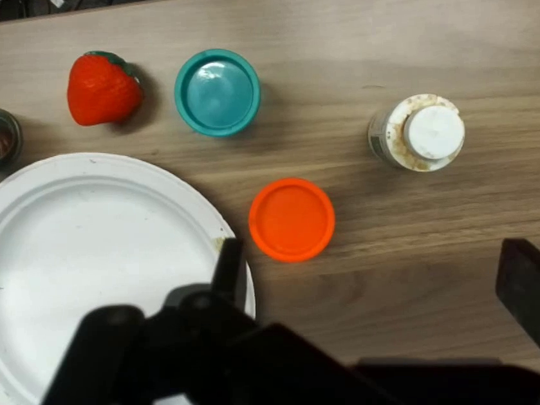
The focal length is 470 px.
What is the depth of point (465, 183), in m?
0.327
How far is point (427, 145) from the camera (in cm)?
23.2
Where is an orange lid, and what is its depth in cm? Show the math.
Pixel: (293, 211)
Edges: (249, 219), (335, 219)
Span in pixels = 335 - 249 = 86 px
Physical span ≈ 5.1 cm
Distance = focal length · physical span / span in pixels = 470 · 5.1 / 86 = 27.9 cm
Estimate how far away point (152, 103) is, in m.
0.334
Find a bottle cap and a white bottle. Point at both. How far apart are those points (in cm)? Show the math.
Bottle cap: pixel (215, 84), depth ≈ 28.0 cm
White bottle: pixel (416, 131), depth ≈ 23.1 cm
Offset across the image ≈ 11.0 cm
Depth offset = 28.0 - 23.1 = 4.9 cm
Total distance = √(offset across the image² + depth offset²) = √(11.0² + 4.9²) = 12.0 cm
